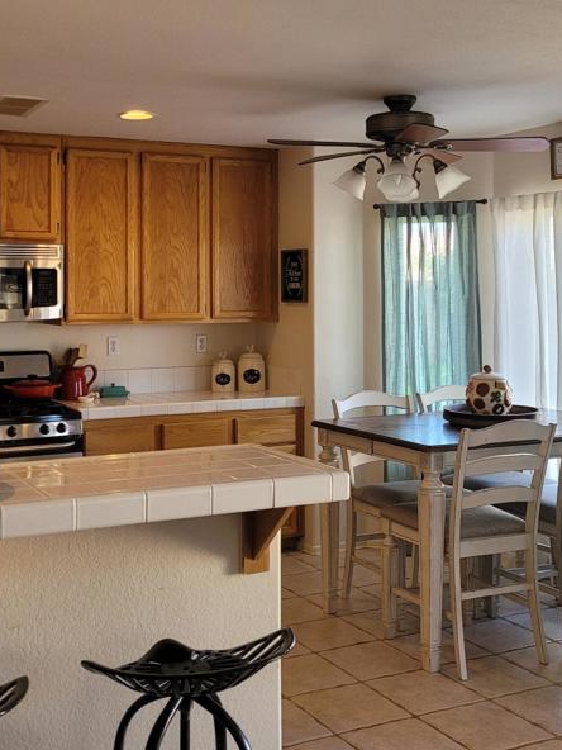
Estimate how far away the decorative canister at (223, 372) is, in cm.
623.3
